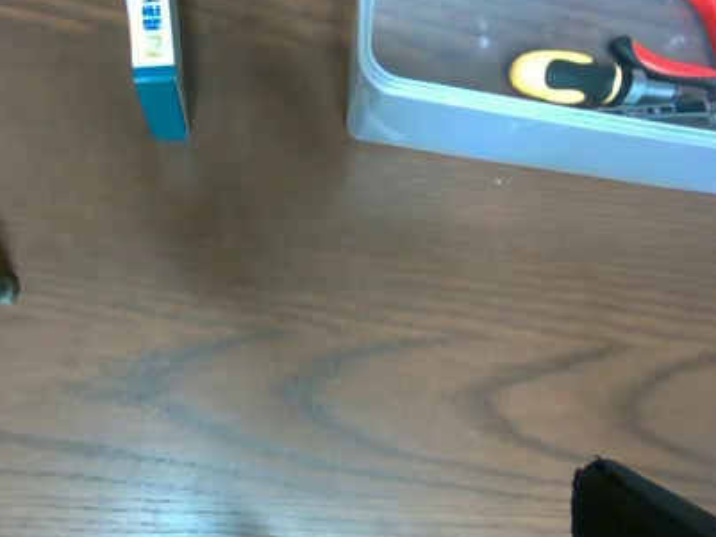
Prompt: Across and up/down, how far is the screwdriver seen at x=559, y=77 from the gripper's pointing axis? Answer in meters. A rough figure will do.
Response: right by 0.16 m, then up by 0.03 m

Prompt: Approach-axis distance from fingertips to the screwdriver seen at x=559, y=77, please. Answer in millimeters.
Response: 296 mm

